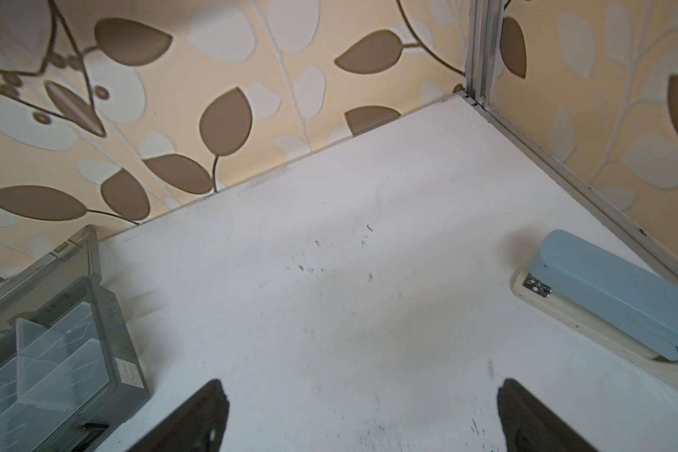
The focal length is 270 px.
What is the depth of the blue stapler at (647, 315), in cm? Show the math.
Physical span ≈ 6.3 cm
Opposite edges: (624, 357), (666, 281)
Span in pixels = √((666 − 624)² + (357 − 281)²) = 87 px
Depth = focal length × physical span / span in pixels = 270 × 6.3 / 87 = 19.6 cm
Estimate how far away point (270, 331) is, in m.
0.308
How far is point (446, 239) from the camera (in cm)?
32.2
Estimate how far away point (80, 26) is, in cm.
33.6
